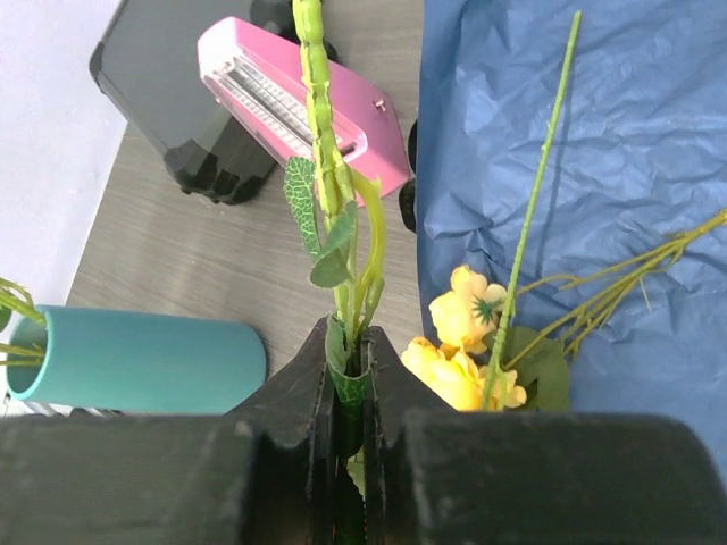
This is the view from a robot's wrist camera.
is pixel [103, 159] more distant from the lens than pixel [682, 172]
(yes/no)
yes
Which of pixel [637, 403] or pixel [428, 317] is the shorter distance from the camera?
pixel [637, 403]
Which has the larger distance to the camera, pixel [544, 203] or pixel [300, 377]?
pixel [544, 203]
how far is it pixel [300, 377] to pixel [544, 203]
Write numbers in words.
three hundred forty-three millimetres
